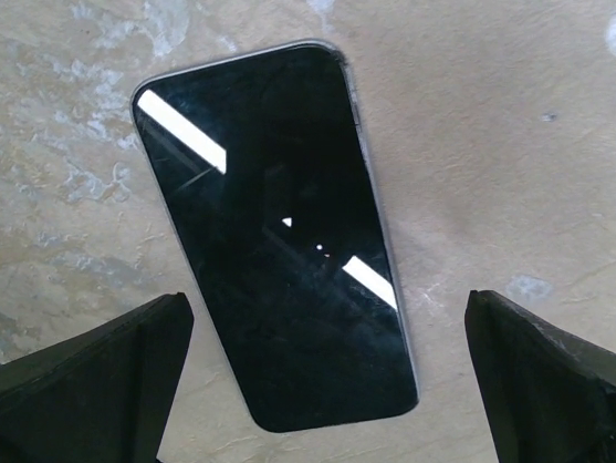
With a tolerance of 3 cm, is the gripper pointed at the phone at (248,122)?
no
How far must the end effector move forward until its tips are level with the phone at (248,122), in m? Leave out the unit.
0.040
